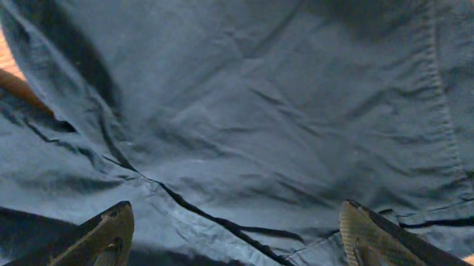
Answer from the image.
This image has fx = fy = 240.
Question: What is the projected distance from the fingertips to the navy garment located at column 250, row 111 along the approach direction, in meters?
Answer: Around 0.126 m.

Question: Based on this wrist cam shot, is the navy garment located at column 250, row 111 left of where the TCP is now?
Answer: Nope.

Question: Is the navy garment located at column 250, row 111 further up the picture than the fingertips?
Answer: Yep.

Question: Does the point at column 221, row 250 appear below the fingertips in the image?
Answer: Yep.

